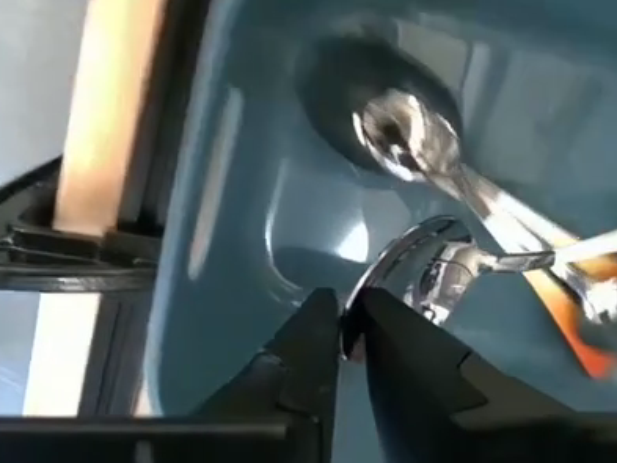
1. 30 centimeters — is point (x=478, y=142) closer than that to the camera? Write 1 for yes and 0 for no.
1
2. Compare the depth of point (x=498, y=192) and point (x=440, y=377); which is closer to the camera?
point (x=440, y=377)
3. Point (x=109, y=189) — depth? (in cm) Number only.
16.5
